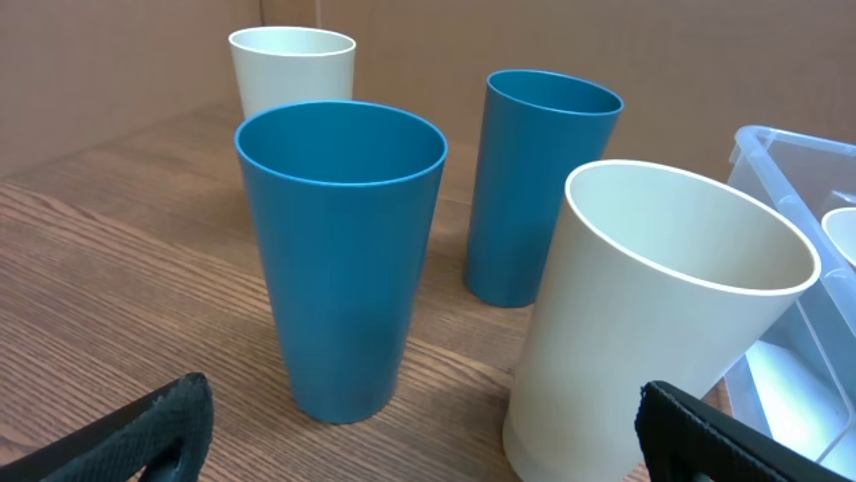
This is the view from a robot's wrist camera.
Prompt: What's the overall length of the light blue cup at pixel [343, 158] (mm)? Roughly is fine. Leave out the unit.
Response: 167

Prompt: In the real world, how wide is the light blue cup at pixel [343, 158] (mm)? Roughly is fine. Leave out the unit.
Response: 75

